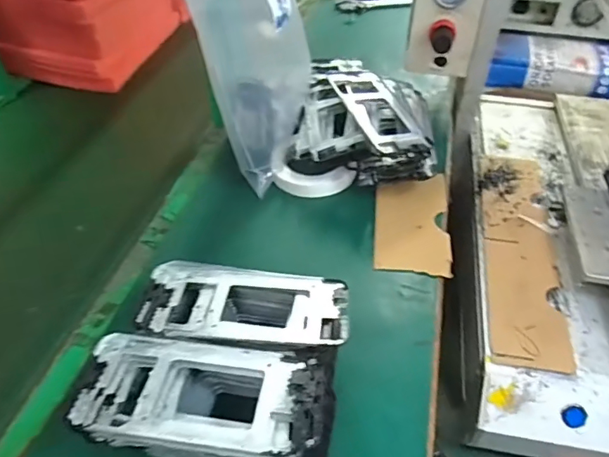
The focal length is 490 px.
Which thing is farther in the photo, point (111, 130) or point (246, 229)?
point (111, 130)

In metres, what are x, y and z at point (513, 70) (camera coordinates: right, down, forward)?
(0.534, -0.404, 1.225)

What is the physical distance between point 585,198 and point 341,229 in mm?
306

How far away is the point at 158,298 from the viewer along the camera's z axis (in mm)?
414

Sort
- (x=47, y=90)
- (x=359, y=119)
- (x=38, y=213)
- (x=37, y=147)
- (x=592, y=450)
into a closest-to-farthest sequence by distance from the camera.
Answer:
(x=592, y=450), (x=359, y=119), (x=38, y=213), (x=37, y=147), (x=47, y=90)

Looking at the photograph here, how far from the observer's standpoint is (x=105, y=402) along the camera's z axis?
13.85 inches

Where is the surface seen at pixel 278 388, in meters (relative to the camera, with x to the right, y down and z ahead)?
(-0.018, 0.114, 0.354)

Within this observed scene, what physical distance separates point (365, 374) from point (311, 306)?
0.091 meters

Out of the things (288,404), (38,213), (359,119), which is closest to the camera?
(288,404)

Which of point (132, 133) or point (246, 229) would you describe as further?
point (132, 133)

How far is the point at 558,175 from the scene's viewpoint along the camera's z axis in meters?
0.680

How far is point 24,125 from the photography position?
773mm

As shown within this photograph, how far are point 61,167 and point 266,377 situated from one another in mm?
493

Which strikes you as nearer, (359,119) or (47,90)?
(359,119)

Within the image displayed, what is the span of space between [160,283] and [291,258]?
6.53 inches

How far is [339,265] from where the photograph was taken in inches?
21.05

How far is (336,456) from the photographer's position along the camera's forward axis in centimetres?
39.5

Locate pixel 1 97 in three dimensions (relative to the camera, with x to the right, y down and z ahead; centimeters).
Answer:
(-48.0, -20.9, 80.9)

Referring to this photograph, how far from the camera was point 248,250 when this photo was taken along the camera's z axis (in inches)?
22.34

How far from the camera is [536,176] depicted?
663 millimetres

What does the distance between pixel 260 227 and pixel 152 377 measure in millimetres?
263

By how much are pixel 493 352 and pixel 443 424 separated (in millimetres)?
121

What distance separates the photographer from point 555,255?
0.575 m
